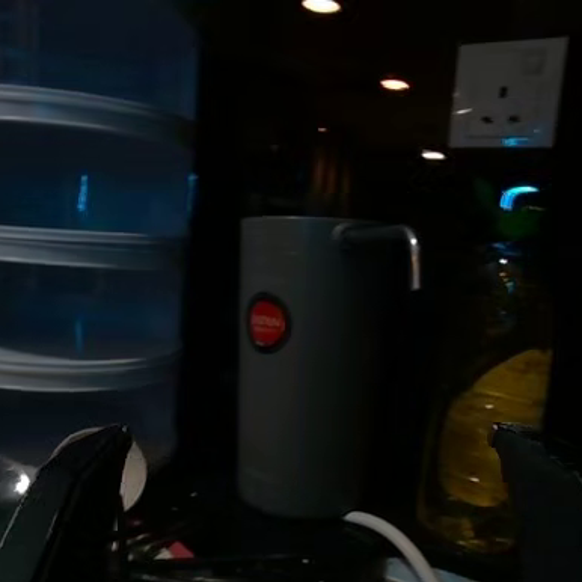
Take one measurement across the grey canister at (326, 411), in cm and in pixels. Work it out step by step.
Real size ≈ 23.8 cm
Edges: (324, 518), (331, 220)
Size in pixels = √((331 - 324)² + (518 - 220)²) = 298 px
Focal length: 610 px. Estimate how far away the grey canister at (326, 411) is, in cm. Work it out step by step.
Distance = focal length × real size / size in pixels = 610 × 23.8 / 298 = 48.7 cm
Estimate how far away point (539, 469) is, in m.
0.094
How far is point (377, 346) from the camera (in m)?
0.487
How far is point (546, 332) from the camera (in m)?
0.450
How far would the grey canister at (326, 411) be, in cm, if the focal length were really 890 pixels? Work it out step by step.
Distance = focal length × real size / size in pixels = 890 × 23.8 / 298 = 71.1 cm
